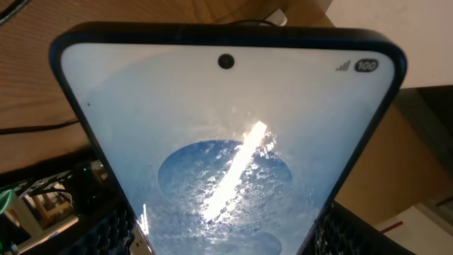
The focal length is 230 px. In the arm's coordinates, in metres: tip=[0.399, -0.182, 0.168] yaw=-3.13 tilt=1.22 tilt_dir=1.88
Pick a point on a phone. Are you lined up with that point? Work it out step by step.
Phone: at (230, 112)
Going straight down, the gripper lands at: (226, 209)
Error right in the picture ≈ 0.024 m
Error up in the picture ≈ 0.033 m
Picture right, in the arm's axes = (cos(yaw), sin(yaw)) = (cos(-3.13), sin(-3.13)) = (-1.000, -0.012)
Picture up, in the arm's axes = (-sin(yaw), cos(yaw)) = (0.012, -1.000)
Move = error right × picture right + error up × picture up = 0.024 × (-1.000, -0.012) + 0.033 × (0.012, -1.000) = (-0.024, -0.033) m
Target = tip + move = (0.399, -0.182) + (-0.024, -0.033) = (0.375, -0.215) m
Length of the move = √((-0.024)² + (-0.033)²) = 0.041 m
Lined up (within 0.02 m)? 0.041 ≥ 0.02, so no
